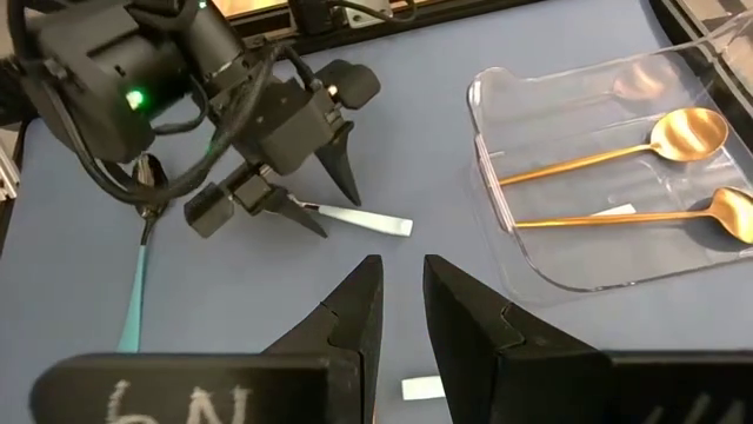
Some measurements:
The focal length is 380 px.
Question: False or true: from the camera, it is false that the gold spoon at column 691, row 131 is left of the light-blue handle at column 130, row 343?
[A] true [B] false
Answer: [A]

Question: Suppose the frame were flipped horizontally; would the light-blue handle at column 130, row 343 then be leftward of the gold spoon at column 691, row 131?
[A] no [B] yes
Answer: [A]

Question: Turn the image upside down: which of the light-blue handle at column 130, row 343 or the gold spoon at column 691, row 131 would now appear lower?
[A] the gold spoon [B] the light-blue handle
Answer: [A]

